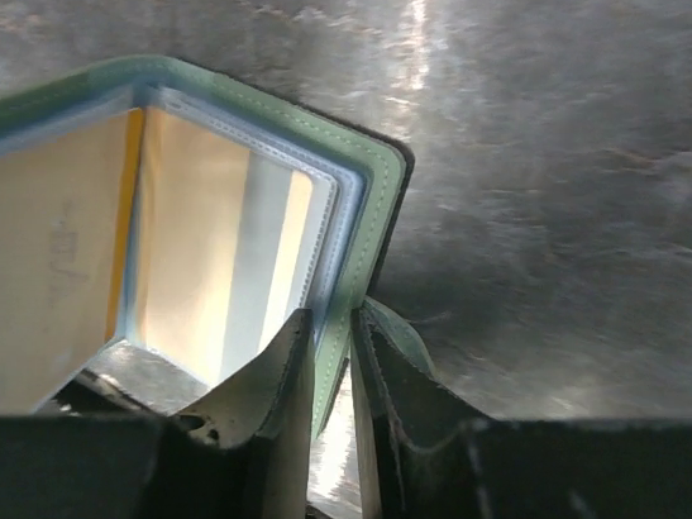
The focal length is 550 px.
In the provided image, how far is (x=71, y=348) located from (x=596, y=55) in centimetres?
15.5

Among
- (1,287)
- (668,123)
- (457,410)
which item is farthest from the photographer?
(1,287)

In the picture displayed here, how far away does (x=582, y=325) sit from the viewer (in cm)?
12.5

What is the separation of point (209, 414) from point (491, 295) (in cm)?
7.9

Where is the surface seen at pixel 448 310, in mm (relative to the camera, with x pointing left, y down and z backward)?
(-26, 13, -139)

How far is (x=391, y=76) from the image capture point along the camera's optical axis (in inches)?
4.85

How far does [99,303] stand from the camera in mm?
167

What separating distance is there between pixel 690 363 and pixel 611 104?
5.8cm

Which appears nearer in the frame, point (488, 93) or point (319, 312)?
point (488, 93)

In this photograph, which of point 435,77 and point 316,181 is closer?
point 435,77

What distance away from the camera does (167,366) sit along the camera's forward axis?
207 mm

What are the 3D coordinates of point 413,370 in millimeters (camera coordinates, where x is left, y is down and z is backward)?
(-12, 20, -98)

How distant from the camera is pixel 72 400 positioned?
259mm

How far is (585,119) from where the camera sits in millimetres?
108

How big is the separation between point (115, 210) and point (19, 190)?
40 mm

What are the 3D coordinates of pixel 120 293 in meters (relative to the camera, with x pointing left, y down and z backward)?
(0.073, 0.011, -0.176)

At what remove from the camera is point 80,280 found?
6.00 inches

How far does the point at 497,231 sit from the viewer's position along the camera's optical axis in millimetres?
125

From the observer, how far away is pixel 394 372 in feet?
0.318

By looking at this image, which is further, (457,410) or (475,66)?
(475,66)

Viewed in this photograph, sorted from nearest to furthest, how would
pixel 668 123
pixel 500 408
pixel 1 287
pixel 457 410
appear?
pixel 457 410
pixel 668 123
pixel 1 287
pixel 500 408

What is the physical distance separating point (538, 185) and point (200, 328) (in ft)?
0.372

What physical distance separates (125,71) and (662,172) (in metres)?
0.129
